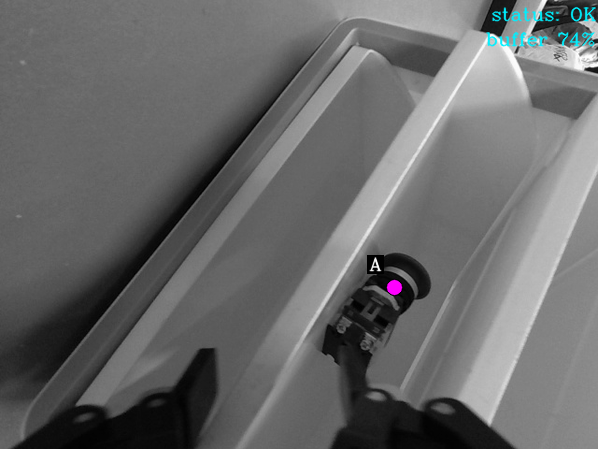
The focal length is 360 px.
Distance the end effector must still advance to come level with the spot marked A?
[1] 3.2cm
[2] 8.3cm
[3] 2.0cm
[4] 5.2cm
4
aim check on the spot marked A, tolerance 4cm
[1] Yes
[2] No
2
